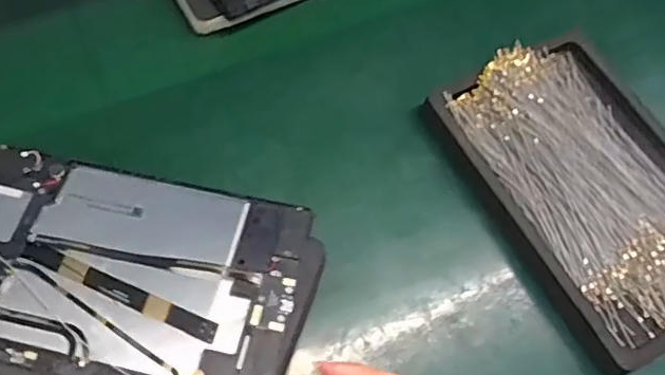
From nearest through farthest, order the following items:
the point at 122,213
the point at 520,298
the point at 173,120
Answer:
the point at 122,213 < the point at 520,298 < the point at 173,120

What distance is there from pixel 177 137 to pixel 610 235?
1.094ft

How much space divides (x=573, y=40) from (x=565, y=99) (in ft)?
0.206

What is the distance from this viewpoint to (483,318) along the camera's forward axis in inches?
17.30

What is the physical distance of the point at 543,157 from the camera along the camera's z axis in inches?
18.89

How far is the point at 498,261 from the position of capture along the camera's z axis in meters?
0.457

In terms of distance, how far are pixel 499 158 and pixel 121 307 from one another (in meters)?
0.302

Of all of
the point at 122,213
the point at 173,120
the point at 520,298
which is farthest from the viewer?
the point at 173,120

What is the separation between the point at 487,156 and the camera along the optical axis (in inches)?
19.04

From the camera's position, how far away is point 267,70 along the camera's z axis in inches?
21.33

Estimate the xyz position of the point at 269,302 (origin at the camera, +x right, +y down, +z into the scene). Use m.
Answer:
(-0.040, 0.072, 0.367)

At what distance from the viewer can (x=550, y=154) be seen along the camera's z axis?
481 mm

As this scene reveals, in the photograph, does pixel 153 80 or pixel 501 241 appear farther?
pixel 153 80

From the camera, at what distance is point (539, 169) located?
0.476 meters

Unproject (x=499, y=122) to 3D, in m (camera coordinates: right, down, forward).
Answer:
(0.129, -0.049, 0.495)

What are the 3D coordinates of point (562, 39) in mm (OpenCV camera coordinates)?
(188, -120, 540)

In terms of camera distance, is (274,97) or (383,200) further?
(274,97)

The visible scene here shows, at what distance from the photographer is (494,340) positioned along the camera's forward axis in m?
0.434

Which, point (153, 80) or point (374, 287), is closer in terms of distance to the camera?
point (374, 287)

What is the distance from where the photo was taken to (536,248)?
0.451 metres

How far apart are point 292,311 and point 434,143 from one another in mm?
192

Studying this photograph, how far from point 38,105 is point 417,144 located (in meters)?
0.315

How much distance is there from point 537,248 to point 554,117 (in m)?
0.110
